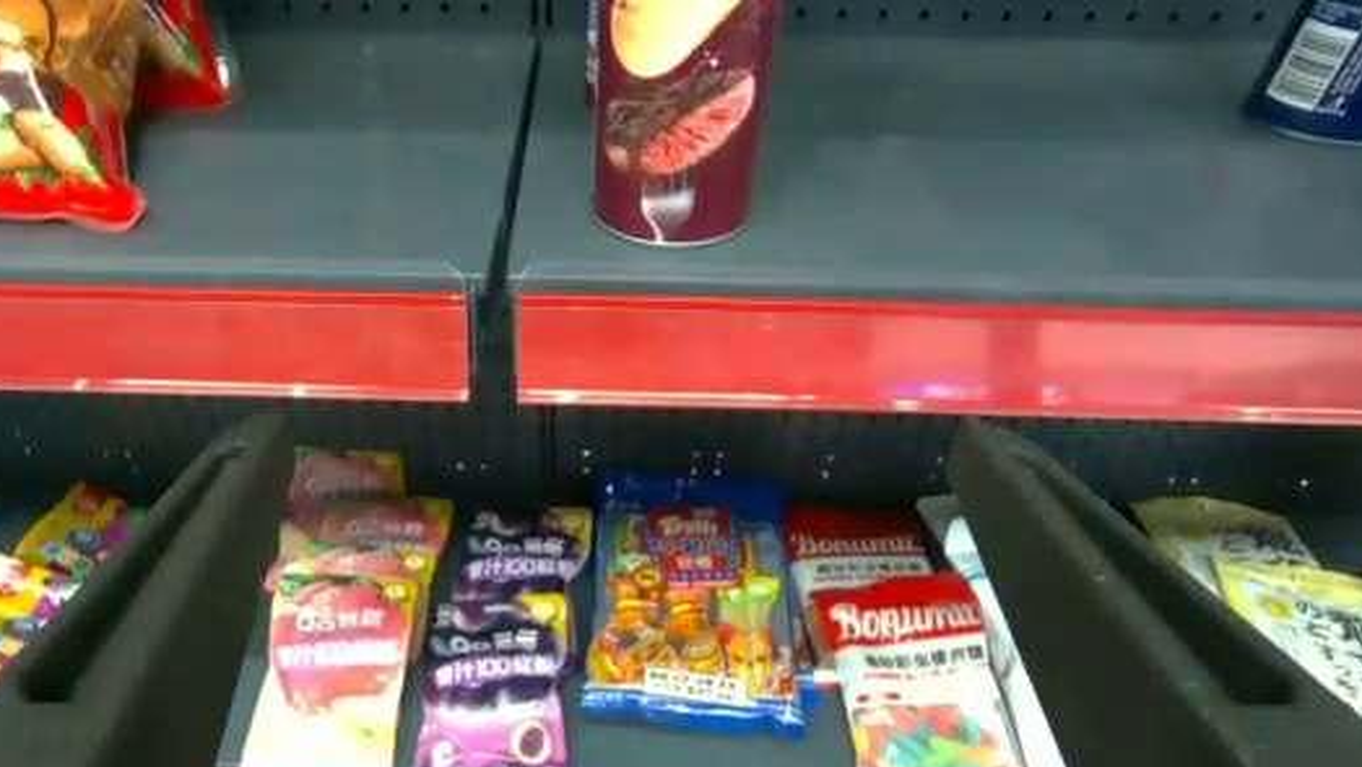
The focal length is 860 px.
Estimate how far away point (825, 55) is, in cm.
49.9
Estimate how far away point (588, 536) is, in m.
0.734
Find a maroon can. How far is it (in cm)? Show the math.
Location: (682, 118)
Endpoints: (596, 122), (760, 122)
Span in pixels = 760 - 596 = 164 px
Real span ≈ 6.0 cm
Depth = focal length · real span / span in pixels = 860 · 6.0 / 164 = 31.5 cm
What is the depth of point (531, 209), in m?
0.357
